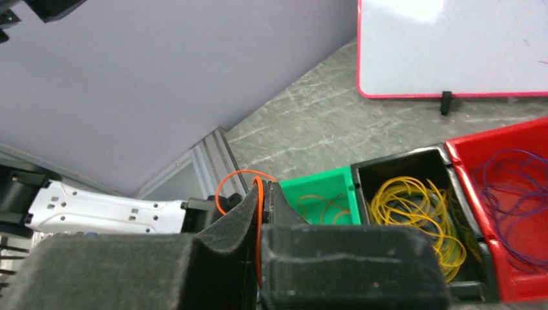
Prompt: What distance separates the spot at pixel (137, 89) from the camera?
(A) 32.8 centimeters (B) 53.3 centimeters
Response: B

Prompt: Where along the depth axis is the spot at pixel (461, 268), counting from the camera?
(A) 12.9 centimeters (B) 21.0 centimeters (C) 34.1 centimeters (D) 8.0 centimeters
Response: C

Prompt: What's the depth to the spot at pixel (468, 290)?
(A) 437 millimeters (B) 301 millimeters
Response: B

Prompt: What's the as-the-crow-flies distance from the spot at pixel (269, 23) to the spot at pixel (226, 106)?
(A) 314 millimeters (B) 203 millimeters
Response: B

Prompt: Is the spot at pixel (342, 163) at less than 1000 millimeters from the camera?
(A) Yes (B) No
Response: A

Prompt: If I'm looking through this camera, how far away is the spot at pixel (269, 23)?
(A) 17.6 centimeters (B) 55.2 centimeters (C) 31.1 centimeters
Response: B

